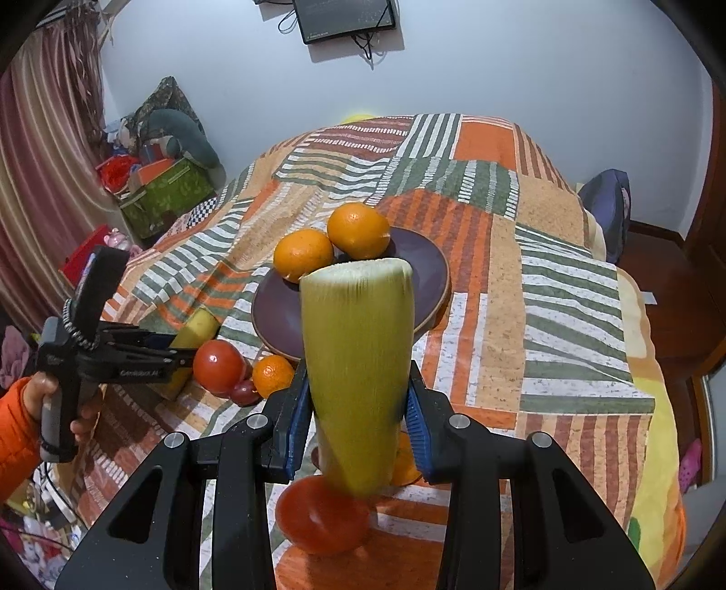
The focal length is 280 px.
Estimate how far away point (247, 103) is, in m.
1.098
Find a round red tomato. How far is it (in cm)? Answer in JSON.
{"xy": [218, 367], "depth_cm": 20.5}
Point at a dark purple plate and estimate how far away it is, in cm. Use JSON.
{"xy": [276, 304], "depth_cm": 27.8}
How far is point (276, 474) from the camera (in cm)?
6.2
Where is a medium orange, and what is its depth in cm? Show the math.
Pixel: (359, 230)
Endpoints: (333, 212), (385, 249)
Size in pixels = sqrt((385 - 333)^2 + (249 - 212)^2) = 64 px
True size ≈ 6.6 cm
Depth = focal length * true size / size in pixels = 280 * 6.6 / 64 = 28.9 cm
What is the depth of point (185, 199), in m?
1.299
